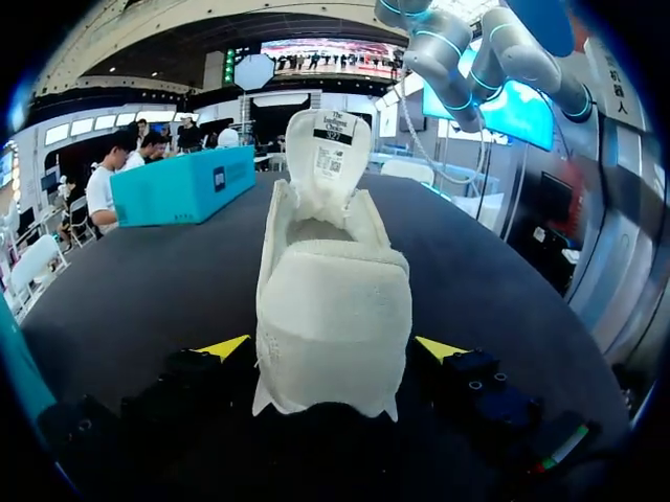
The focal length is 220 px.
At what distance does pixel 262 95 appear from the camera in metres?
5.27

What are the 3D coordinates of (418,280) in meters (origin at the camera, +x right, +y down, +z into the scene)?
(0.104, 0.030, 0.255)

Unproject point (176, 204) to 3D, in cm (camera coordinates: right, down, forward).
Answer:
(-31.6, -10.5, 35.7)

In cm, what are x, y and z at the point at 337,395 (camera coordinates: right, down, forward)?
(0.2, 5.1, 6.9)

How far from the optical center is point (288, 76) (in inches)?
192.65

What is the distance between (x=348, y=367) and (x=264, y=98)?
24.591 feet

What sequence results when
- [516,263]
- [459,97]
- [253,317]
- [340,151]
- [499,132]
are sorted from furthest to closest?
1. [499,132]
2. [459,97]
3. [516,263]
4. [253,317]
5. [340,151]

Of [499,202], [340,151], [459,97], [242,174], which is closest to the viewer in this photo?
[340,151]

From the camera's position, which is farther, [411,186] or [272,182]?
[411,186]

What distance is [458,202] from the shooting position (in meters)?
1.92

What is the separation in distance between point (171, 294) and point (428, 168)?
1767mm

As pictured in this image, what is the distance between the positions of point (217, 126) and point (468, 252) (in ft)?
23.63

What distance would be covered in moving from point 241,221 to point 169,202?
0.17 metres

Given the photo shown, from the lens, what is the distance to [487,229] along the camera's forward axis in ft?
1.44

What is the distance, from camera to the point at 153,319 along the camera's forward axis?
16.6cm

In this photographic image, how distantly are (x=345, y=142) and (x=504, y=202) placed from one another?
1962 mm

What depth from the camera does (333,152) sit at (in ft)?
0.56

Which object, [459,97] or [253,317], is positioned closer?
[253,317]

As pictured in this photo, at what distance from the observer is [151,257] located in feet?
0.87

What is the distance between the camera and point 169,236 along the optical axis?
32.9 centimetres

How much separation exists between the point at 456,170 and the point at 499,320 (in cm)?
218.9

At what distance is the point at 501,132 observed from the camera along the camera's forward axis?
1.02 meters

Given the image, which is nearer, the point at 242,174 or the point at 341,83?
the point at 242,174
